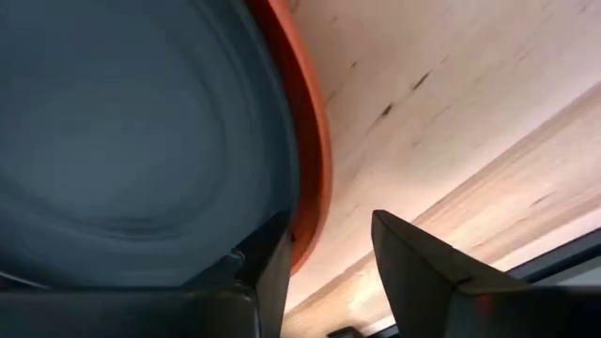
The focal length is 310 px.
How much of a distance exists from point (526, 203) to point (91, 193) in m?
0.18

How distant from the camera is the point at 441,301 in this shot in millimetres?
62

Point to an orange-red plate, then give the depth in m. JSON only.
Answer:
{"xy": [315, 141], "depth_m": 0.101}

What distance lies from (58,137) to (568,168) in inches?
7.64

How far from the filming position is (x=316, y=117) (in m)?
0.10

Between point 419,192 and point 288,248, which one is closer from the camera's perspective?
point 288,248

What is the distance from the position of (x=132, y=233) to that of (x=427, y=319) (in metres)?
0.14

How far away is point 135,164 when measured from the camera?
0.13m

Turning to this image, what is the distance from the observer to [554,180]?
0.10 meters

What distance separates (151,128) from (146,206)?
41mm

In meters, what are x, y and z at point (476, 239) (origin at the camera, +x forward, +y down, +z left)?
(0.129, 0.029, -0.074)

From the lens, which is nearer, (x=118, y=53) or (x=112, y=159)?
(x=118, y=53)

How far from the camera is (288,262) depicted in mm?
93

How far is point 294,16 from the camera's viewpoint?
92 millimetres

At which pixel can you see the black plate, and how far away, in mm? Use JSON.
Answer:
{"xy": [141, 122], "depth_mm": 118}

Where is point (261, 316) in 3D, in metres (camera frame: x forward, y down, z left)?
(0.063, 0.030, 0.009)

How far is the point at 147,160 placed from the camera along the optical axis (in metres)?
0.13

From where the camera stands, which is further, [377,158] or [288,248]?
[377,158]

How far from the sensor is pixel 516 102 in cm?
9.3
